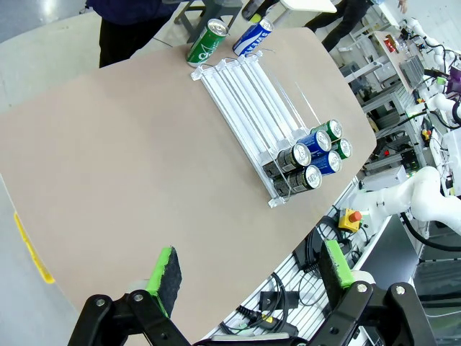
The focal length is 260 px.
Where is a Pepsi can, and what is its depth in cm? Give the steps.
Position in the image: (318, 142)
Edge pixels: (310, 133), (321, 154)
Apparent size = √((321 − 310)² + (154 − 133)²) = 24 px
Real size ≈ 5.5 cm
Distance = focal length × real size / apparent size = 260 × 5.5 / 24 = 59.6 cm
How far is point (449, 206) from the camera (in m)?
0.664
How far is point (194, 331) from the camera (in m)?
0.461
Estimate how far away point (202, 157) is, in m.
0.562
